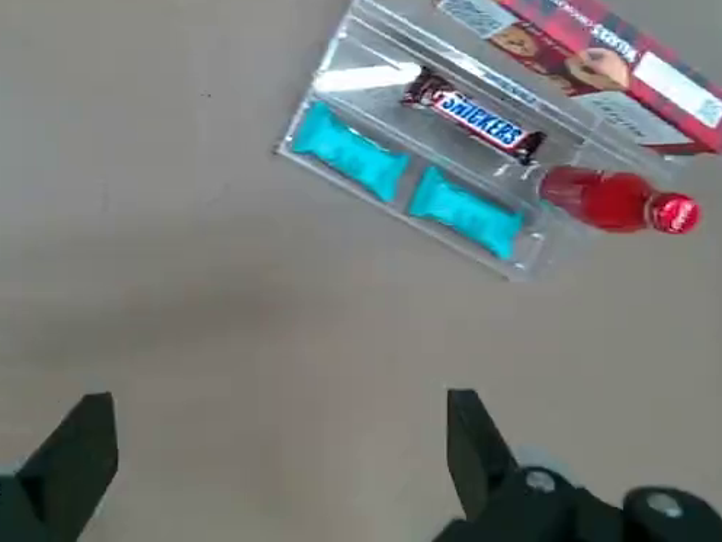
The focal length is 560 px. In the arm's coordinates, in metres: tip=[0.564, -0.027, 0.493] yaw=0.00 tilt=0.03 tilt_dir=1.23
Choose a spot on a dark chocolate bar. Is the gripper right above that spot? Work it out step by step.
Dark chocolate bar: at (475, 116)
Where the gripper would land: (307, 205)
Offset right in the image: about 0.162 m
Offset up in the image: about 0.094 m
Image right, in the arm's axes = (cos(yaw), sin(yaw)) = (cos(0.00), sin(0.00)) = (1.000, 0.000)
Image up, in the arm's axes = (-sin(yaw), cos(yaw)) = (0.000, 1.000)
Move = offset right * image right + offset up * image up = 0.162 * (1.000, 0.000) + 0.094 * (0.000, 1.000) = (0.162, 0.094) m
Goal = tip + move = (0.564, -0.027) + (0.162, 0.094) = (0.726, 0.067) m
Distance to move = sqrt(0.162^2 + 0.094^2) = 0.187 m
Lined up (within 0.02 m)? 0.187 >= 0.02, so no
